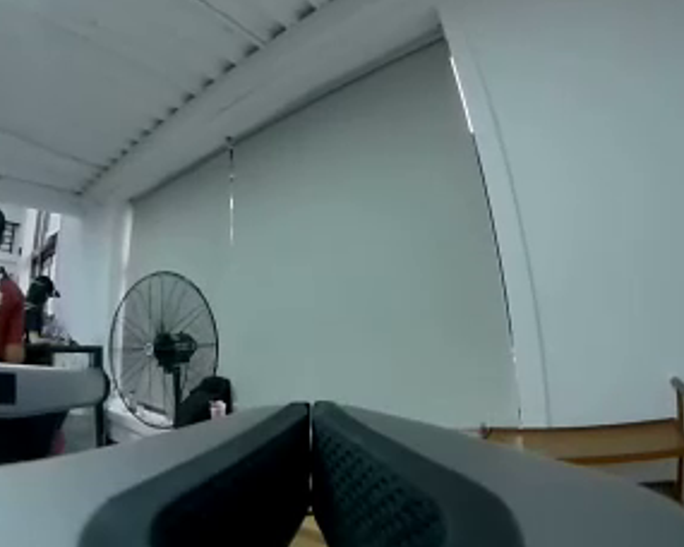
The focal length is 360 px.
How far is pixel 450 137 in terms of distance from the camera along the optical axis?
5.555 feet

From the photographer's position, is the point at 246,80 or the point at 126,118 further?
the point at 126,118

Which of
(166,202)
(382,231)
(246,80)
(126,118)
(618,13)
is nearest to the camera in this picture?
(618,13)

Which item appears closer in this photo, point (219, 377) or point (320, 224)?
point (320, 224)

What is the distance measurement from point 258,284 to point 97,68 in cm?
199.3

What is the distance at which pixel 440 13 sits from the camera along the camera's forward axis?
61.08 inches

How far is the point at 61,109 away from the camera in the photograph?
2361mm

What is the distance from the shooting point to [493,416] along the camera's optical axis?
146.9cm

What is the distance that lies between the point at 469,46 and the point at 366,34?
2.078ft

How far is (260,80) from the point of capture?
6.903 ft

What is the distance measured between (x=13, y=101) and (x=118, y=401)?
2.80 metres

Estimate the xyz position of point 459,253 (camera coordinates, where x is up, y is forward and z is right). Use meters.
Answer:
(0.089, 1.639, 0.541)

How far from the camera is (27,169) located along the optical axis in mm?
3062

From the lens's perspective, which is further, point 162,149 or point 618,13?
point 162,149

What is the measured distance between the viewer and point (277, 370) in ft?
7.13

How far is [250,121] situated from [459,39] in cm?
157.2

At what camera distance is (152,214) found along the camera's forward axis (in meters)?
3.30

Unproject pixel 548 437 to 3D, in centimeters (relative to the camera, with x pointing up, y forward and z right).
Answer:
(-58.3, 115.6, 72.3)

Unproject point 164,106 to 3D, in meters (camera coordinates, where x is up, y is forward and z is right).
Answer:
(1.384, 2.628, -1.481)

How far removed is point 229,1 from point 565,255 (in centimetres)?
222.1

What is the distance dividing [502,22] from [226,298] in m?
2.34

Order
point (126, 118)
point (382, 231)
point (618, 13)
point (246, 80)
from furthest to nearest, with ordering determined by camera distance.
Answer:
point (126, 118), point (246, 80), point (382, 231), point (618, 13)

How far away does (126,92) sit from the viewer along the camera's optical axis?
235.9 centimetres
